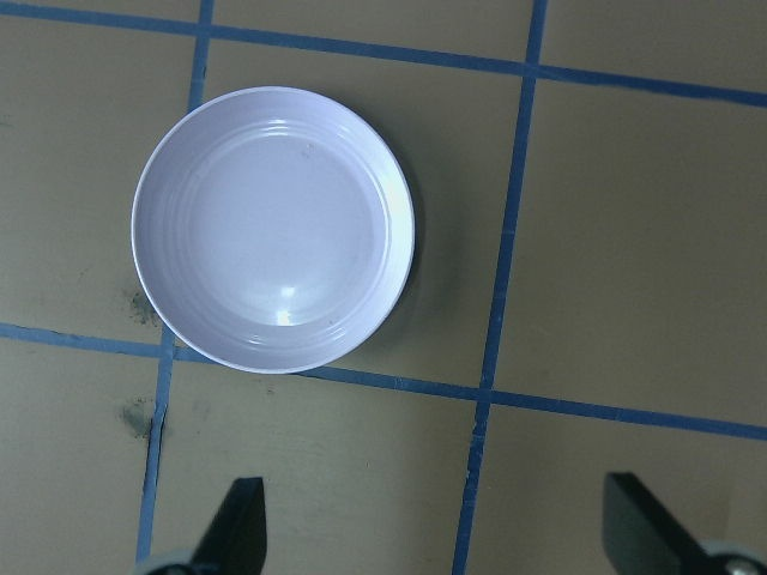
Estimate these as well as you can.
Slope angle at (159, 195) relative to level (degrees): 34
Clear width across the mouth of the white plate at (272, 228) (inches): 8
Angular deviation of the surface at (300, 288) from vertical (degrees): 89
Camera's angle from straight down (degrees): 4
